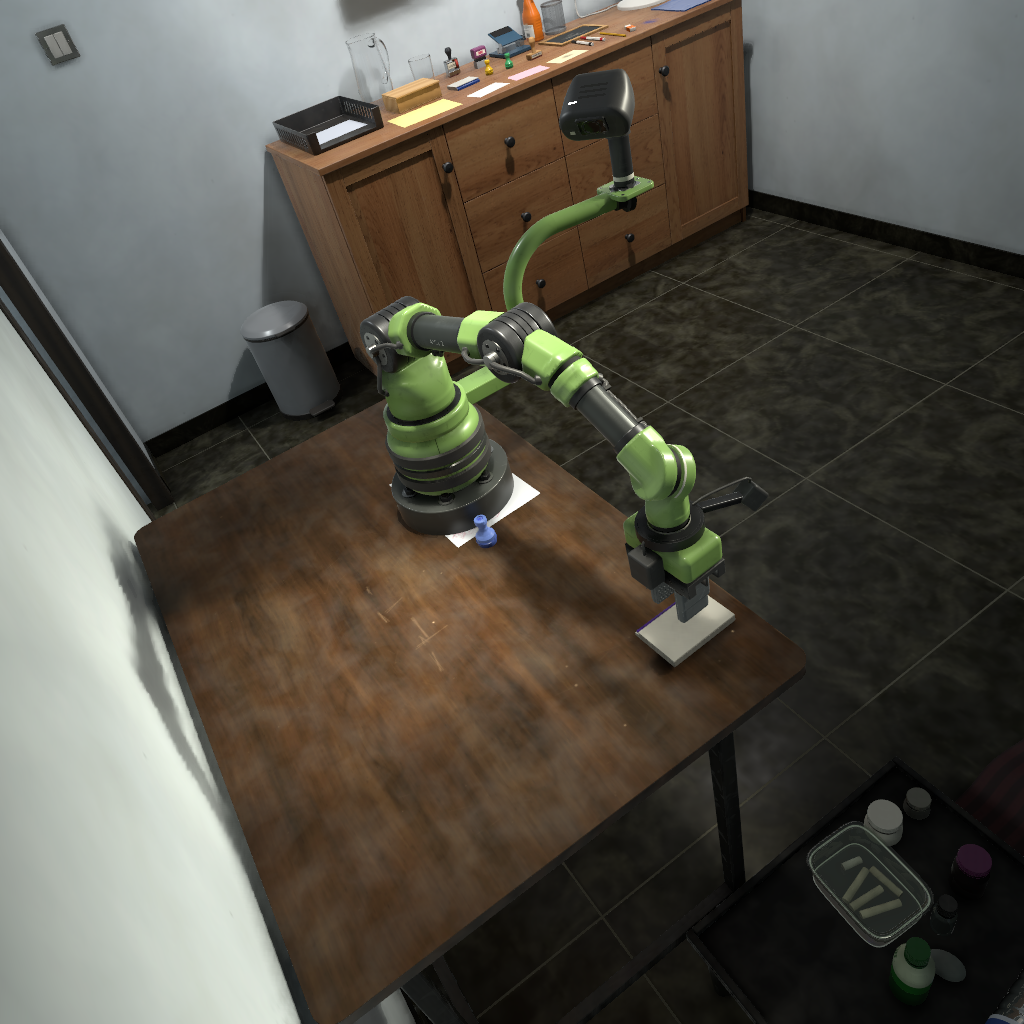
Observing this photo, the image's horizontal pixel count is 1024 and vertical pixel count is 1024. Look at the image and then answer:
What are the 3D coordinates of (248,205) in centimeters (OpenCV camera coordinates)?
(-92.1, -107.2, 277.9)

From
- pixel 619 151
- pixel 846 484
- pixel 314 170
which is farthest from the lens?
pixel 314 170

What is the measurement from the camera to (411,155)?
2474mm

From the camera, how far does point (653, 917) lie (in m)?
1.406

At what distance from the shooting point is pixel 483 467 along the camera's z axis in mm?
1122

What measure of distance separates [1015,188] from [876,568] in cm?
148.0

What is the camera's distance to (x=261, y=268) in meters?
2.903

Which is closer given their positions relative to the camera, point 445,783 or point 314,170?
point 445,783

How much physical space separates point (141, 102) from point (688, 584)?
2532 mm

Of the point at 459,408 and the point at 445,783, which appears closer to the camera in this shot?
the point at 445,783

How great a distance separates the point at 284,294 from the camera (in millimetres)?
2992

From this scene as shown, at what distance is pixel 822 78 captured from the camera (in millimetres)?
2850

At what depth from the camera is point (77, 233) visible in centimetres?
255.0

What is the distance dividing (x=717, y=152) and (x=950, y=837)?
2.692m

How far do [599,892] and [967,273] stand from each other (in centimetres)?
238.7

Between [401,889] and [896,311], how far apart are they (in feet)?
8.284

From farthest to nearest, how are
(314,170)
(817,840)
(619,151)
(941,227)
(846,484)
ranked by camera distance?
(941,227) → (314,170) → (846,484) → (817,840) → (619,151)

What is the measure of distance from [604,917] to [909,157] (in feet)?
8.608

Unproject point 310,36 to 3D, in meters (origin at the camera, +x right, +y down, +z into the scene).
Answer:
(-0.668, -1.576, 2.635)

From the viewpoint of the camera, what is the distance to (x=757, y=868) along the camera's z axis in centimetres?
142.8

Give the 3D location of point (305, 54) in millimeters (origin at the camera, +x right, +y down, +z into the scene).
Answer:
(-689, -1527, 2652)

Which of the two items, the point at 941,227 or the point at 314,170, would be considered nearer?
the point at 314,170

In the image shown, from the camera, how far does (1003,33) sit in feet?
7.494
